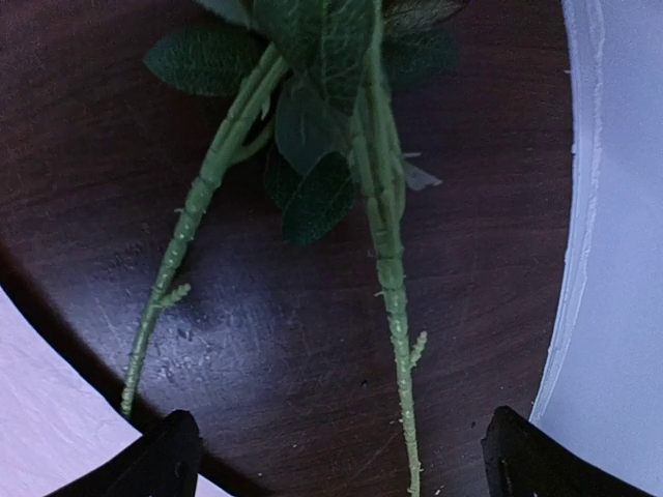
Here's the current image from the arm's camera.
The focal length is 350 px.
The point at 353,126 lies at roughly 8.8 centimeters from the camera.
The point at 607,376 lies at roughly 18.8 centimeters from the camera.
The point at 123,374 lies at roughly 11.3 centimeters from the camera.
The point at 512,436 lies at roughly 7.8 centimeters from the camera.
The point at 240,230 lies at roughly 10.8 centimeters from the camera.
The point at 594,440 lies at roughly 20.4 centimeters from the camera.
